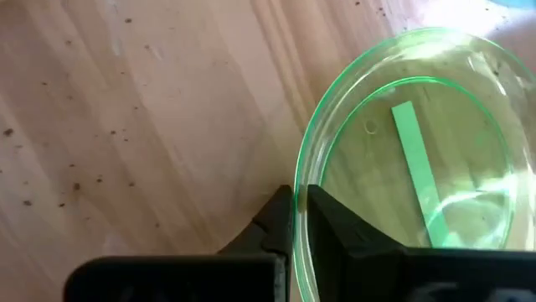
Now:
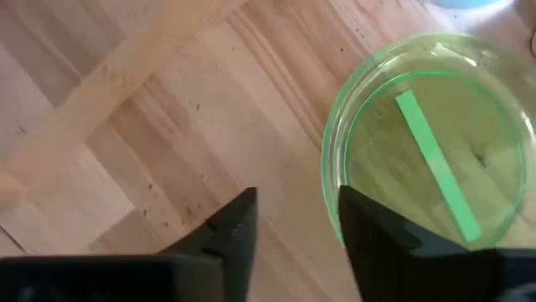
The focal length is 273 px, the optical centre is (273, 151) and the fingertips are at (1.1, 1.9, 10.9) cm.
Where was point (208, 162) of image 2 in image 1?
[130, 113]
